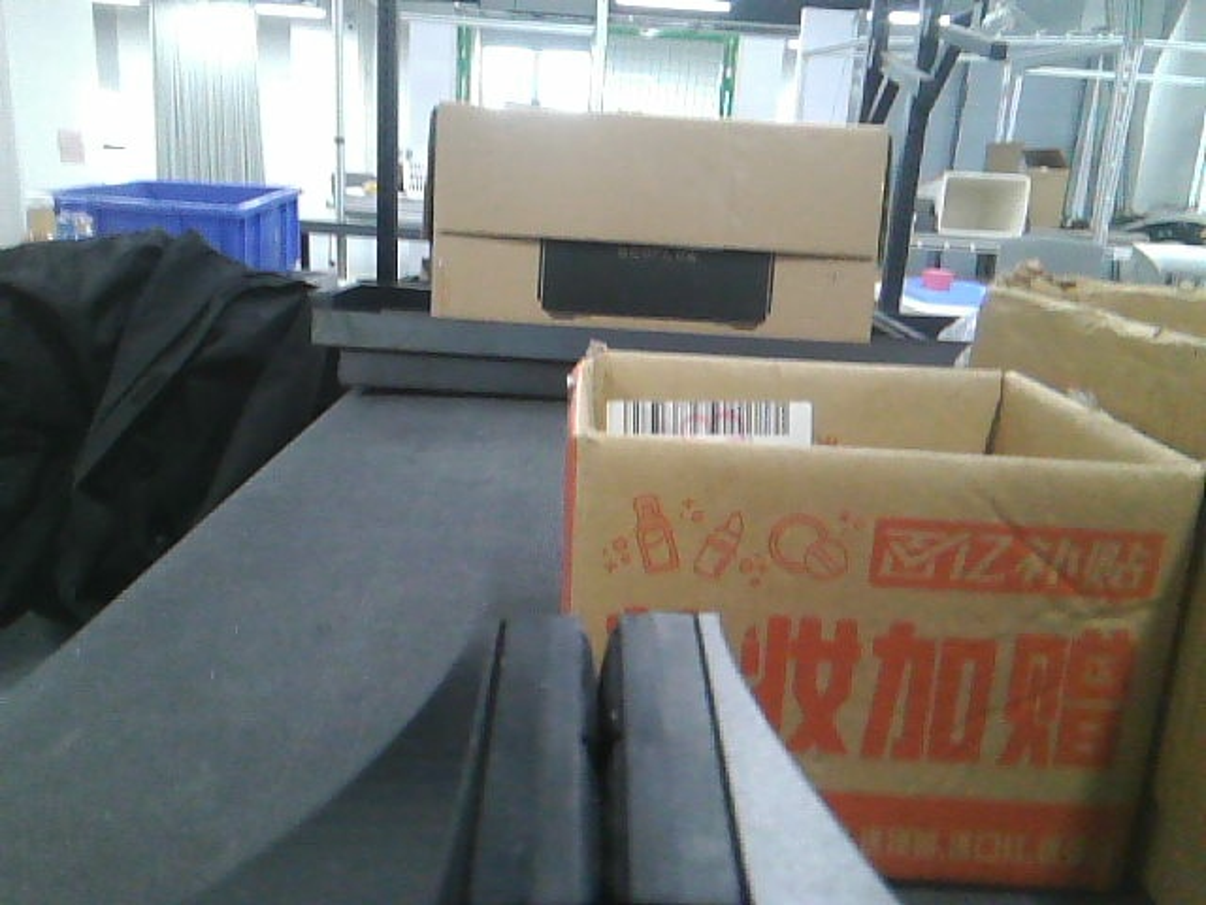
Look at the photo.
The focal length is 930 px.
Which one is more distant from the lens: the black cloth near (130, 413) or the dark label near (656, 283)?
black cloth
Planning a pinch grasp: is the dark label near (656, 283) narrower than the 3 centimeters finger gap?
no
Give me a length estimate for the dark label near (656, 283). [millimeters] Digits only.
234
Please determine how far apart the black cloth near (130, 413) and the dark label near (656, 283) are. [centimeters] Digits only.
66.1
